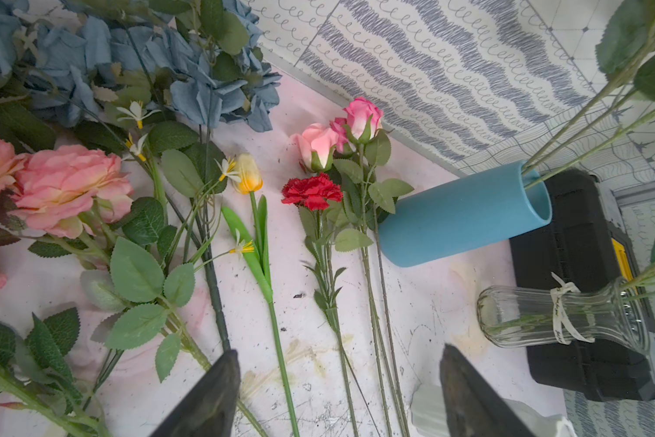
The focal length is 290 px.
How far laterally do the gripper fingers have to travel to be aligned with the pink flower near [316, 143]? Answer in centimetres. 3.1 centimeters to the left
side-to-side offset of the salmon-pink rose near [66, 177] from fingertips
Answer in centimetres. 19.2 centimeters to the left
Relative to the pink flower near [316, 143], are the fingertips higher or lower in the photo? lower
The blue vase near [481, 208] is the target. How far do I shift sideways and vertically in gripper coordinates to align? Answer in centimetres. 16.0 centimeters to the right, 7.1 centimeters down
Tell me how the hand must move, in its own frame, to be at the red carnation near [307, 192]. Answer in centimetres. 3.7 centimeters to the left, 5.6 centimeters down, 23.8 centimeters forward
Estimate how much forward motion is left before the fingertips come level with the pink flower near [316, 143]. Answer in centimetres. about 30.7 centimeters
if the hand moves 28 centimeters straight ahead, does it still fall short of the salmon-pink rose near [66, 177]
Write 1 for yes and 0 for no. 0
